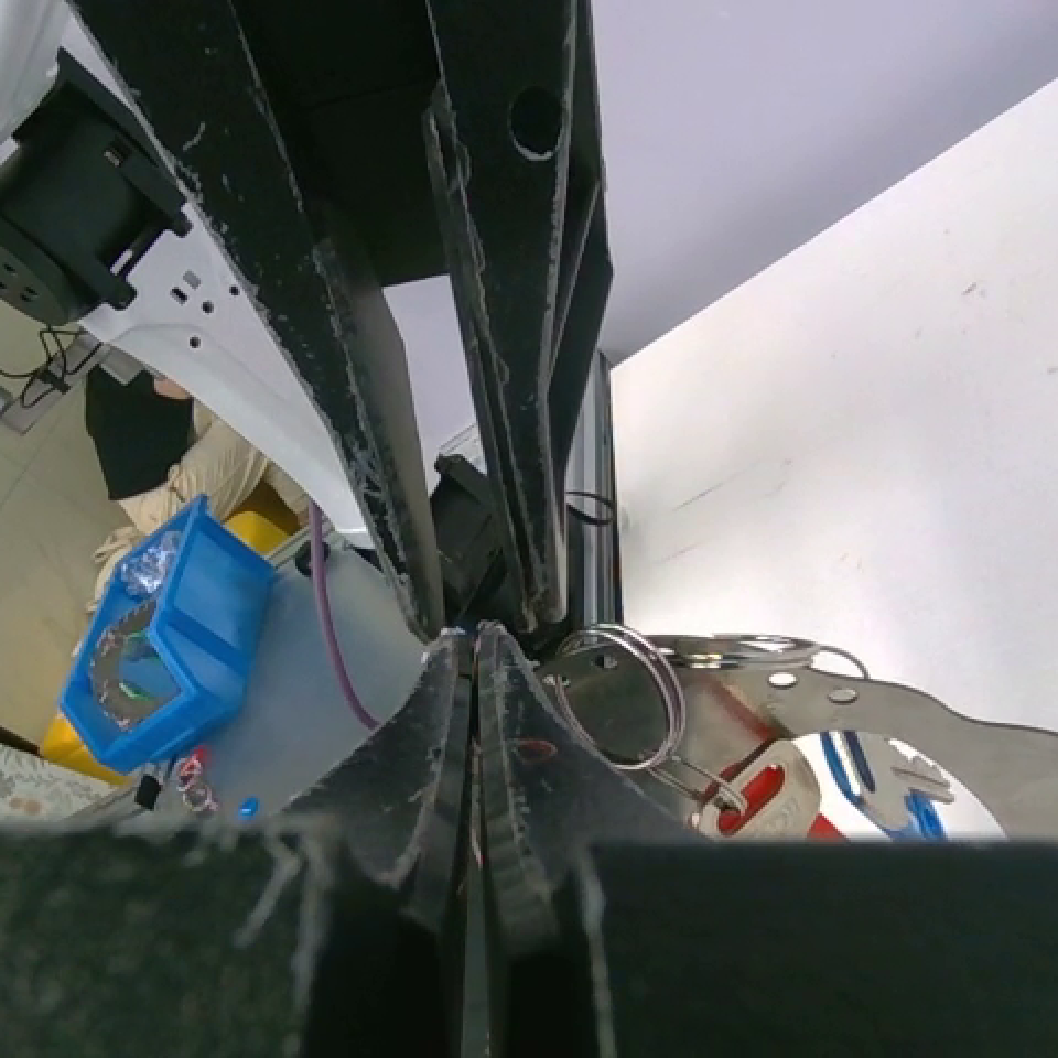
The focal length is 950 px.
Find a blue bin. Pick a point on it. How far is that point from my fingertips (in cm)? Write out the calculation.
Where the fingertips would meet: pixel (477, 651), depth ≈ 14.9 cm
Blue bin: pixel (214, 594), depth ≈ 93.7 cm
Forward = object depth − fingertip depth = 93.7 − 14.9 = 78.8 cm
Right of the fingertips ≈ -26.6 cm
Down from the fingertips ≈ 3.8 cm
Total distance = √(forward² + right² + down²) = √(78.8² + (-26.6)² + 3.8²) = 83.3 cm
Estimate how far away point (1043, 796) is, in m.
0.161
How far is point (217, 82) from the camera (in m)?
0.130
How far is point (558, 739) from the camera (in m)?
0.098
